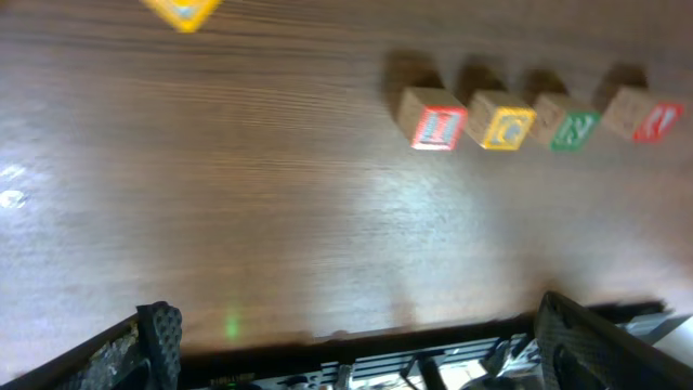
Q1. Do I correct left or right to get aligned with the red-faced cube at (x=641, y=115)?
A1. Right.

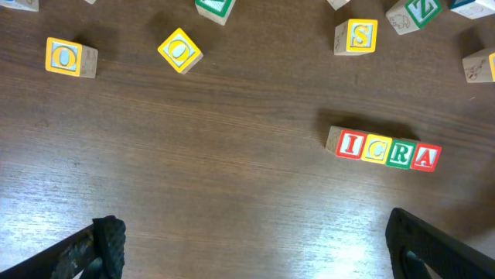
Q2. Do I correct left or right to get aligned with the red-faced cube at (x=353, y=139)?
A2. Right.

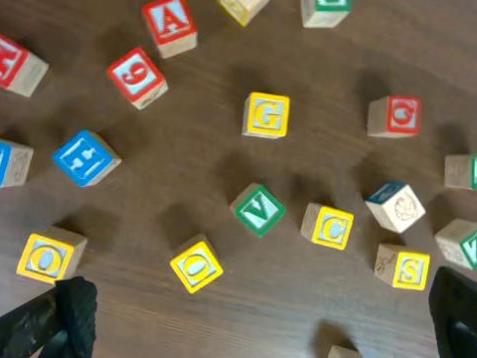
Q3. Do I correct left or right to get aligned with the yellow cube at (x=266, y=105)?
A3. Right.

